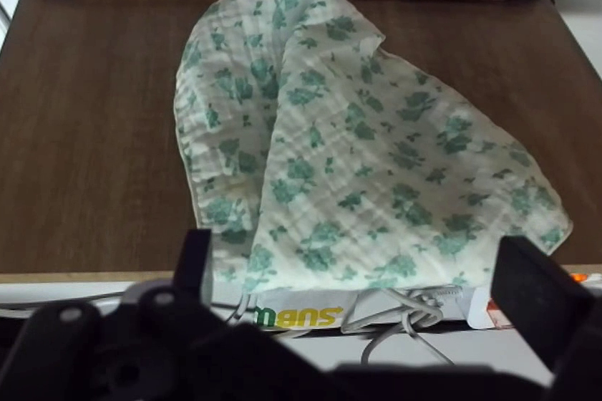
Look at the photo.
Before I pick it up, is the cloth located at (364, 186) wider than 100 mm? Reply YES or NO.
YES.

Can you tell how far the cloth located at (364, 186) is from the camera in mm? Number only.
266

